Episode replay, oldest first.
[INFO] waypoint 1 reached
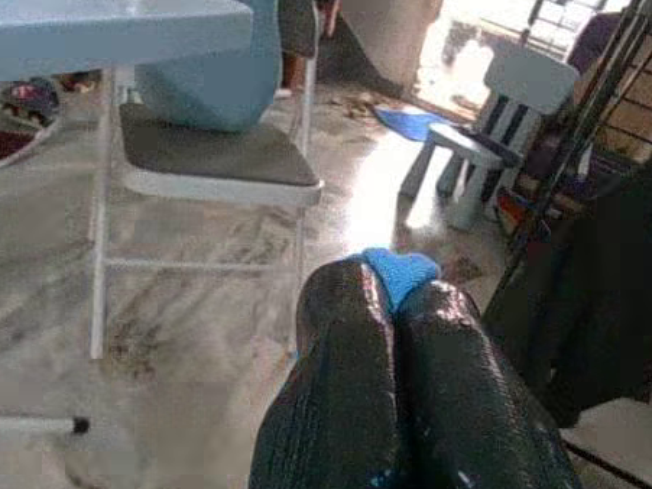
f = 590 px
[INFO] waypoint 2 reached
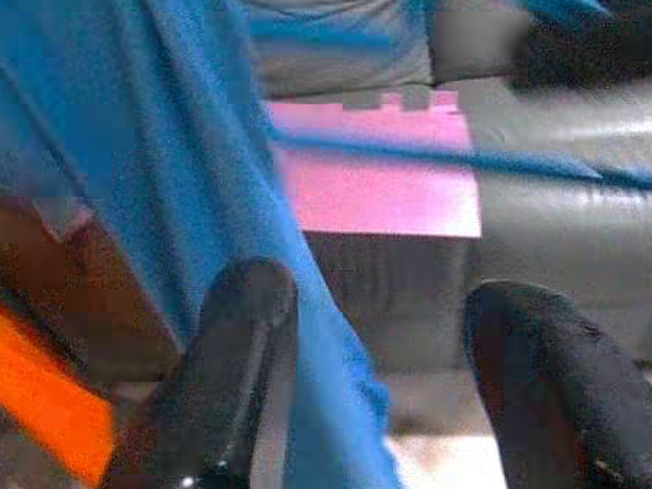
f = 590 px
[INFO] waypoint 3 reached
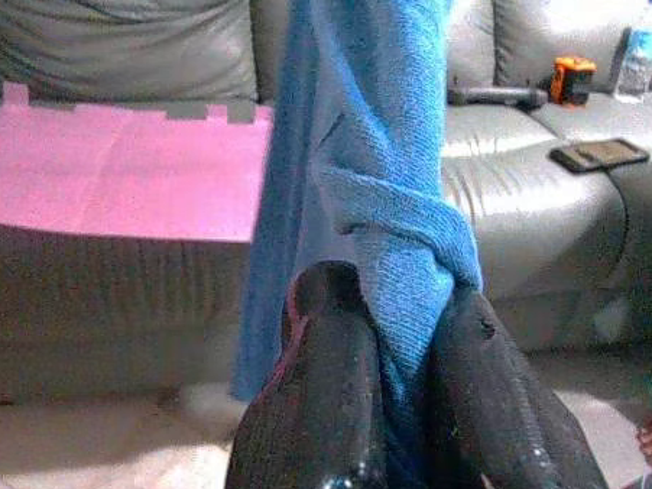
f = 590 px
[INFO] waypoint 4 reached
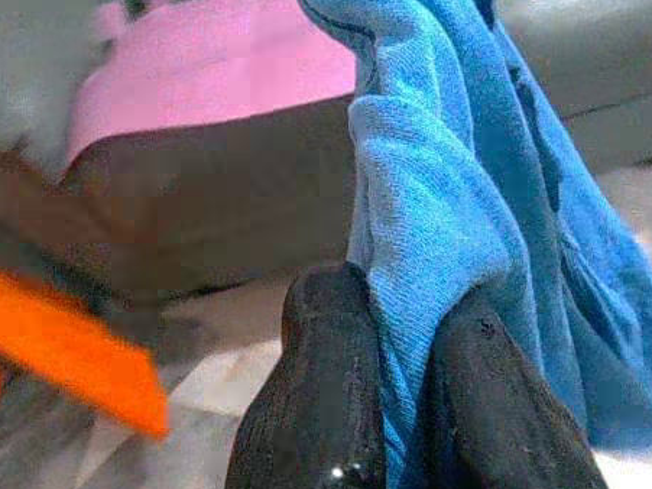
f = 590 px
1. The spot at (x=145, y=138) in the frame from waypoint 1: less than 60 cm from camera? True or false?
False.
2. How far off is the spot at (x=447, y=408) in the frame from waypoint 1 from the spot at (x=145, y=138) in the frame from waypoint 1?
About 105.6 cm.
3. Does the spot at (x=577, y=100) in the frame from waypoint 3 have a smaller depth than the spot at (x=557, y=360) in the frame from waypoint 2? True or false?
False.
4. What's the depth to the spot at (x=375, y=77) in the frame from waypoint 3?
About 9.6 cm.
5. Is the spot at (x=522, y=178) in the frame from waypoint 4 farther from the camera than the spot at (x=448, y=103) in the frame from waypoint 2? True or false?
False.
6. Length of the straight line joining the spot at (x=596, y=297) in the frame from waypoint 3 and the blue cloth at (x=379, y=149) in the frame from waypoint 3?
About 102.7 cm.
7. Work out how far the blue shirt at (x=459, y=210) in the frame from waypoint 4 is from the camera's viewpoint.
About 8.8 cm.
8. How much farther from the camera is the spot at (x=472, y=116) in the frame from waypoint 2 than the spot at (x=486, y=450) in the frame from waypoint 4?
88.7 cm.
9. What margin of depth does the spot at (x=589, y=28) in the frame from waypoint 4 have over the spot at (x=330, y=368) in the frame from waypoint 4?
About 64.7 cm.
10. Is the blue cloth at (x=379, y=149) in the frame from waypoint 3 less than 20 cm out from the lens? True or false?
True.
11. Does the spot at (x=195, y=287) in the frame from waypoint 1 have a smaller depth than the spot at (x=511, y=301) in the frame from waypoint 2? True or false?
False.
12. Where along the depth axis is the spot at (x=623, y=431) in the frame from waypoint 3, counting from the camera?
About 98.9 cm.
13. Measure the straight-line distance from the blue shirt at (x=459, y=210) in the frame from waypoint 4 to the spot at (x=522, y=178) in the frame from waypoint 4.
About 5.0 cm.
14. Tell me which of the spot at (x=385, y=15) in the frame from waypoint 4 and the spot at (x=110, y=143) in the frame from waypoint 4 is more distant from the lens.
The spot at (x=110, y=143) in the frame from waypoint 4.
